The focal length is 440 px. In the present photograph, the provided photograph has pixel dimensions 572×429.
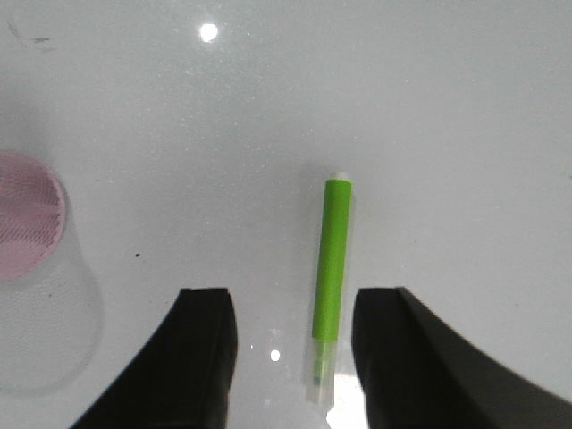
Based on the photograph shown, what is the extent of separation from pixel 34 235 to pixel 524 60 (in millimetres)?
328

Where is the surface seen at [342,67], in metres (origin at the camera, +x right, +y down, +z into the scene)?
(0.039, -0.090, 0.291)

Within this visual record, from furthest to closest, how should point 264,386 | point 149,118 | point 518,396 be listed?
point 149,118, point 264,386, point 518,396

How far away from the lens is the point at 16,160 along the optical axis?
0.285 m

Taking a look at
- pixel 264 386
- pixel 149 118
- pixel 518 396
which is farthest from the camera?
pixel 149 118

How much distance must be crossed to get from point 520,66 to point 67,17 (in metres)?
0.303

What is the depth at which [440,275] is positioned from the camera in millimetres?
272

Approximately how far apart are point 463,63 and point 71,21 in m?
0.264

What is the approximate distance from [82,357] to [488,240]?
0.261 meters

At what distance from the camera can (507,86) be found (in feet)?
0.934

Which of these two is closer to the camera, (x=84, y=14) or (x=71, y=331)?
(x=71, y=331)

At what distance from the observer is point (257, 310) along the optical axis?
0.275 meters

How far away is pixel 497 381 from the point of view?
7.3 cm

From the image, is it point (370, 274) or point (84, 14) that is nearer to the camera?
point (370, 274)

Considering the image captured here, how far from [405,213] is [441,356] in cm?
20.5

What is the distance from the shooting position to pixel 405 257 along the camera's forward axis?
27.5 centimetres

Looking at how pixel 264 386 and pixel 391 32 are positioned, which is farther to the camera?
pixel 391 32

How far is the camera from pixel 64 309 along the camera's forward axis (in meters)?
0.279

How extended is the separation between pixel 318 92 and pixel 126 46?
0.437 feet

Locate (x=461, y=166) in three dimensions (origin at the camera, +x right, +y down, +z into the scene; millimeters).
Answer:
(113, -24, 280)

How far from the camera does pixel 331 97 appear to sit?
0.289 m

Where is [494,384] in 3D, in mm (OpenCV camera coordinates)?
(34, 29, 72)

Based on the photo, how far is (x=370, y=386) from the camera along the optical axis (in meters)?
0.089
